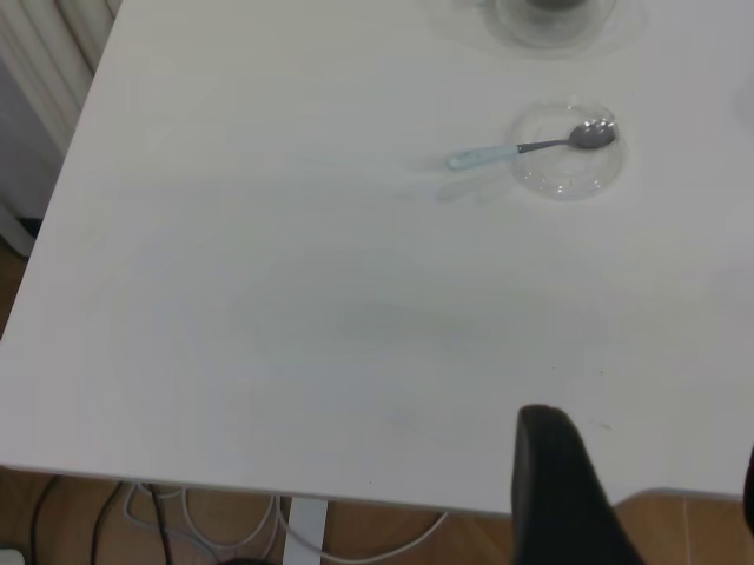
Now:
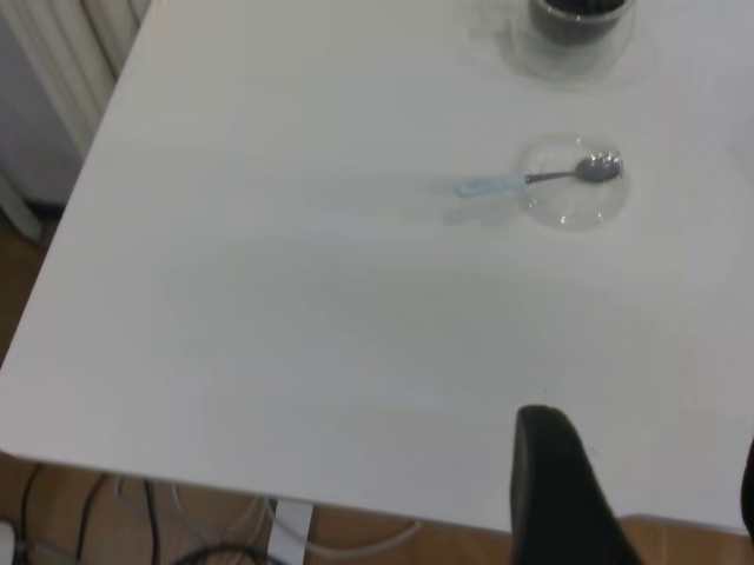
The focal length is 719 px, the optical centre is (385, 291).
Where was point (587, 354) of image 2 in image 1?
[594, 325]
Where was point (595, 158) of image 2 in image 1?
[589, 124]
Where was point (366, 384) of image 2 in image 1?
[365, 370]
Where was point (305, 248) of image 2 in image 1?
[294, 235]
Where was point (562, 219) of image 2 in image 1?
[559, 189]
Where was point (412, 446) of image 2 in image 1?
[417, 431]
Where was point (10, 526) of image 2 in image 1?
[19, 553]
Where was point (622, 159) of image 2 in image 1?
[617, 123]
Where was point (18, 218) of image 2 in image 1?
[11, 241]
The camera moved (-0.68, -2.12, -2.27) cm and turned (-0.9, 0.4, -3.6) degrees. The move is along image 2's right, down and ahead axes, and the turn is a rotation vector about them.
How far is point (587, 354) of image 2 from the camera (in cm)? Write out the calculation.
Same point in image 1: (594, 325)
Lens distortion: small
Corrected for the turn = (594, 325) rotated by (0.9, -0.4, 3.6) degrees = (586, 326)
Parallax in y = 326 - 354 = -28 px
Pixels from centre = 326 - 291 = 35 px
Depth = (focal length · move down - pixels from centre · move ahead) / parallax = (719 · (-2.12) - 35 · (-2.27)) / (-28) = (-1524.28 - (-79.45)) / (-28) = -1444.83 / (-28) = 51.6 cm
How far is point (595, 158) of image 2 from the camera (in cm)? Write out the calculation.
Same point in image 1: (589, 124)
Lens distortion: small
Corrected for the turn = (589, 124) rotated by (0.9, -0.4, 3.6) degrees = (595, 125)
Parallax in y = 125 - 158 = -33 px
Pixels from centre = 125 - 291 = -166 px
Depth = (focal length · move down - pixels from centre · move ahead) / parallax = (719 · (-2.12) - (-166) · (-2.27)) / (-33) = (-1524.28 - 376.82) / (-33) = -1901.1 / (-33) = 57.6 cm
